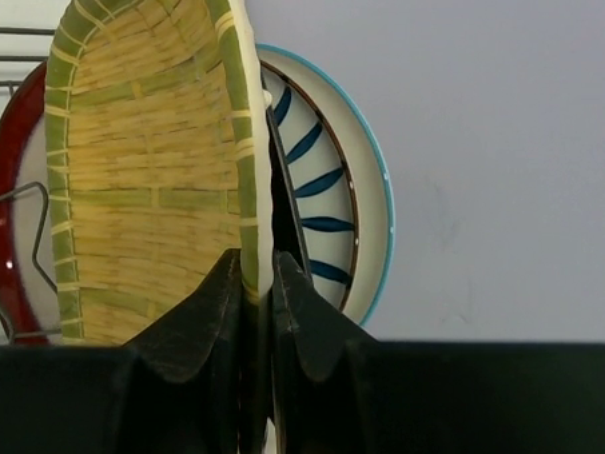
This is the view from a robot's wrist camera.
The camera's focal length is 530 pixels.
[request] Would the white striped plate seen at (327,176) be farther from the viewpoint than the squarish yellow woven-look plate seen at (147,136)?
[reply] yep
[request] Would the surface at (538,247) be farther from the viewpoint than the red-rimmed plate seen at (14,170)?
[reply] yep
[request] Would the surface at (159,7) be farther from the viewpoint than the surface at (413,71)?
[reply] nope
[request] Would the surface at (274,30) be farther from the viewpoint than the surface at (249,247)?
[reply] yep
[request] What's the camera's distance to the surface at (23,152) in inches? A rough figure will do.
[reply] 11 inches
[request] Estimate the real-world distance between the squarish yellow woven-look plate seen at (147,136) and the white striped plate seen at (327,176). Answer in inches. A rough figure will do.
[reply] 4 inches
[request] Looking at this photo, what's the depth of the surface at (35,226) in inches? A rough figure will do.
[reply] 12 inches
[request] Please give distance of the surface at (249,247) from the red-rimmed plate seen at (14,170). Answer in inches. A rough figure will do.
[reply] 9 inches
